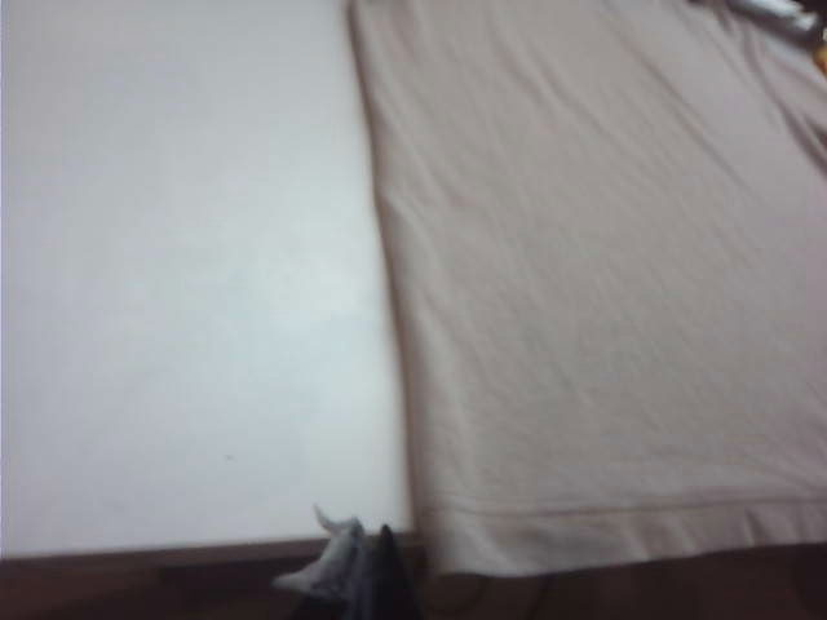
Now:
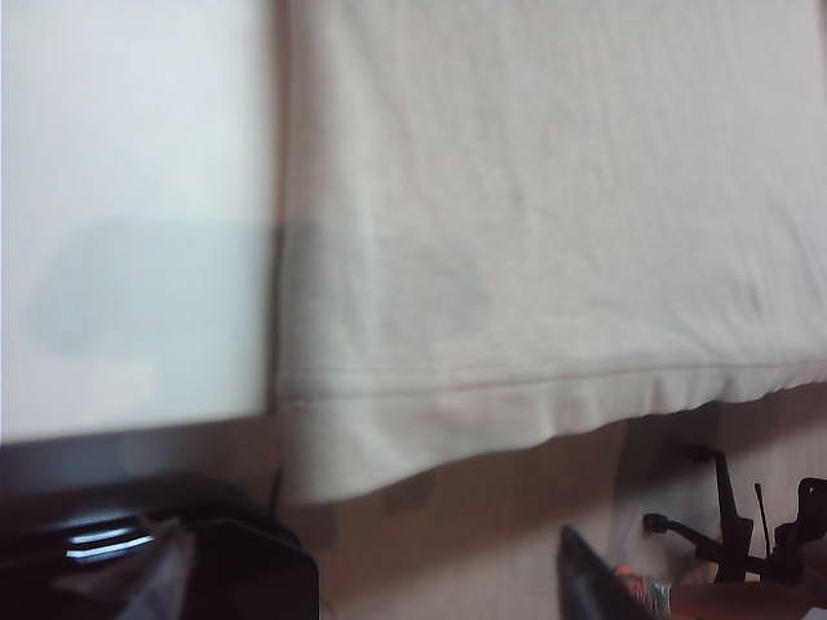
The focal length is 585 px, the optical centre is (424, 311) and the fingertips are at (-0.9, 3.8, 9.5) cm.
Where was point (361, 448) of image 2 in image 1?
[474, 545]
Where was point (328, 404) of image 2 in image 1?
[446, 513]
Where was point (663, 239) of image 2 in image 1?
[719, 399]
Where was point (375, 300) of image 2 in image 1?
[471, 455]
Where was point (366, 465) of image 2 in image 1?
[479, 557]
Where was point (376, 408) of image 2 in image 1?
[482, 522]
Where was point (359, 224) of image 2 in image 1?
[453, 409]
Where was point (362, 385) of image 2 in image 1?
[469, 505]
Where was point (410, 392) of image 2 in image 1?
[507, 514]
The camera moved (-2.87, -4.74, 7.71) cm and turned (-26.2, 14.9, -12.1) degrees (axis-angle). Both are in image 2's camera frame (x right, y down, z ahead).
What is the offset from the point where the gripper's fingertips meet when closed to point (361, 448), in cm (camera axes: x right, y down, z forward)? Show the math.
Same point in image 1: (474, 545)
Lens distortion: small
Without the rotation = (474, 545) rotated by (26.2, -14.9, 12.1) degrees = (301, 257)
Parallax in y = 257 - 448 = -191 px
Pixels from centre = 257 - 311 = -54 px
Depth = (focal length * move down - pixels from centre * move ahead) / parallax = (585 * (-4.74) - (-54) * 7.71) / (-191) = (-2772.9 - (-416.34)) / (-191) = -2356.56 / (-191) = 12.3 cm
Right of the camera = (x - centre x) * depth / focal length = (361 - 424) * 12.3 / 585 = -1.3 cm
Down from the camera = (y - centre y) * depth / focal length = (448 - 311) * 12.3 / 585 = 2.9 cm
From the fingertips = (right, down, depth) - fingertips = (-1.3, 2.9, 12.3) - (-0.9, 3.8, 9.5) = (-0.4, -0.9, 2.8) cm
Would closing now pinch that exact spot? no
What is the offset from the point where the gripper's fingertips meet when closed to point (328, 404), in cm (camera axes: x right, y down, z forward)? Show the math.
Same point in image 1: (446, 513)
Lens distortion: small
Without the rotation = (446, 513) rotated by (26.2, -14.9, 12.1) degrees = (279, 224)
Parallax in y = 224 - 404 = -180 px
Pixels from centre = 224 - 311 = -87 px
Depth = (focal length * move down - pixels from centre * move ahead) / parallax = (585 * (-4.74) - (-87) * 7.71) / (-180) = (-2772.9 - (-670.77)) / (-180) = -2102.13 / (-180) = 11.7 cm
Right of the camera = (x - centre x) * depth / focal length = (328 - 424) * 11.7 / 585 = -1.9 cm
Down from the camera = (y - centre y) * depth / focal length = (404 - 311) * 11.7 / 585 = 1.9 cm
From the fingertips = (right, down, depth) - fingertips = (-1.9, 1.9, 11.7) - (-0.9, 3.8, 9.5) = (-1.0, -1.9, 2.2) cm
Would closing now pinch that exact spot? no
